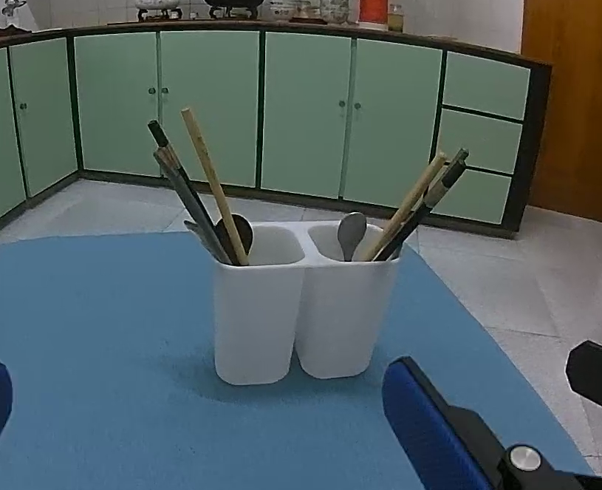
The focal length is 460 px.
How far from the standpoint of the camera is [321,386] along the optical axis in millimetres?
387

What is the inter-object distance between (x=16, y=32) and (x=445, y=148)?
1.886 m

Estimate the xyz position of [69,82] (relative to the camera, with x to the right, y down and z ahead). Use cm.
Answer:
(-108.0, -79.5, 187.5)

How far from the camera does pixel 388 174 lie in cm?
187.5

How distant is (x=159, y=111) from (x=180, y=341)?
1.724m

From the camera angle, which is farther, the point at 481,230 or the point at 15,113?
the point at 481,230

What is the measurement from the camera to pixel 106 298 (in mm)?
462

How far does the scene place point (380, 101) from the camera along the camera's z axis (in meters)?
1.741

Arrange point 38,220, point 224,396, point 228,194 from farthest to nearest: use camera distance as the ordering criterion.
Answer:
point 228,194
point 38,220
point 224,396

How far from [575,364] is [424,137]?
1.757 metres

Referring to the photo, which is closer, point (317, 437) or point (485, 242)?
point (317, 437)

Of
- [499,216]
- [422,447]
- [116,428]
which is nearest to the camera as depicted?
[422,447]

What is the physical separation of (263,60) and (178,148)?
22.41 inches

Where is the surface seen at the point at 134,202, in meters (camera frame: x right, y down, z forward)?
(-0.734, -0.193, 1.922)

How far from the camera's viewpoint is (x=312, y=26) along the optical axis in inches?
65.02

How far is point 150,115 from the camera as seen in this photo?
192.8 centimetres

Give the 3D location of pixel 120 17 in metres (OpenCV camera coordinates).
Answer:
(-0.973, -1.321, 2.224)

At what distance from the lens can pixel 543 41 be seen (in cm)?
196.3

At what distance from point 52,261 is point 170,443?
1.043 feet

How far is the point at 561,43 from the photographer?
194.6cm

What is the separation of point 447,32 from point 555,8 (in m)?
0.656

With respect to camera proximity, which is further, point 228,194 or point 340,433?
point 228,194

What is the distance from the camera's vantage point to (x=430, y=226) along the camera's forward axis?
196.0cm
